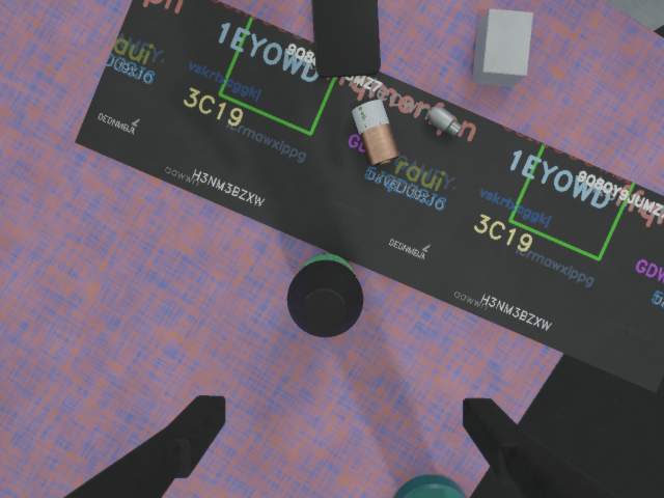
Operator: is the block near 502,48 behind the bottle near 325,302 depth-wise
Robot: Yes.
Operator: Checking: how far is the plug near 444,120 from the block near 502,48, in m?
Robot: 0.09 metres
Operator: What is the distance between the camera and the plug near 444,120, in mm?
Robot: 468 millimetres.
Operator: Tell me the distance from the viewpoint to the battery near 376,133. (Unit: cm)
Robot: 45 centimetres or so.
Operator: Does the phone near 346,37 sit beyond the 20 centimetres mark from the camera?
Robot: Yes.
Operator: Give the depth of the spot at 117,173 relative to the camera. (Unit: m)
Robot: It's roughly 0.49 metres from the lens.
